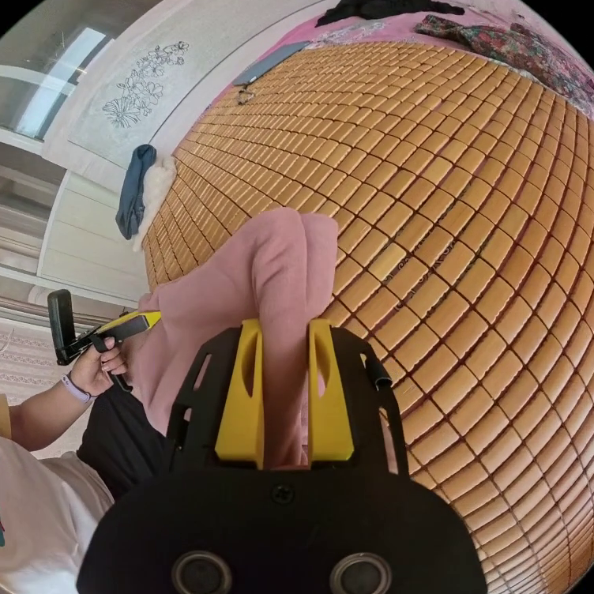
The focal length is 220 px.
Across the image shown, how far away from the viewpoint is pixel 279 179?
0.351 metres

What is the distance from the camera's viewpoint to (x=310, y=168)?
317 millimetres

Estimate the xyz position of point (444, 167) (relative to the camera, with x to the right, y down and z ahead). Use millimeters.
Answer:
(181, -162, 214)

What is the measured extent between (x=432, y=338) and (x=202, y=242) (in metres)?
0.424

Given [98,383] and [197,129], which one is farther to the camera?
[197,129]

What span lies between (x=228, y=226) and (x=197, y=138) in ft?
2.136

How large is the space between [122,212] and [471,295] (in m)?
0.991

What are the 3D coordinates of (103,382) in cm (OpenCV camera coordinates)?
(-31.8, 13.4, 25.8)

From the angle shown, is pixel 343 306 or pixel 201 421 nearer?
pixel 201 421

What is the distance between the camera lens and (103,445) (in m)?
0.276

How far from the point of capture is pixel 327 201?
0.283 meters

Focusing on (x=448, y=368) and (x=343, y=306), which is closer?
(x=448, y=368)

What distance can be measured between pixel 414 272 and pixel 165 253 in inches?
22.53

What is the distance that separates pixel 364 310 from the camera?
221 mm

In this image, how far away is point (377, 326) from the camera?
0.693ft

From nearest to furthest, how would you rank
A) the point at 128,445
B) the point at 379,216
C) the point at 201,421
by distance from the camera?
the point at 201,421, the point at 379,216, the point at 128,445

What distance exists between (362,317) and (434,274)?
8.5 centimetres

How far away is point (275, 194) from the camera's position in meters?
0.339

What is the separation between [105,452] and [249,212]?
1.822 feet

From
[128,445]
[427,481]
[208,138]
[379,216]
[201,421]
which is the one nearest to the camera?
[201,421]

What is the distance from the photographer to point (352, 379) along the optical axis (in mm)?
79

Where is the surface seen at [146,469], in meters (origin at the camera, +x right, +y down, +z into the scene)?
(-0.318, 0.361, 0.308)

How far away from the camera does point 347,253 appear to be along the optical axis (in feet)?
0.820
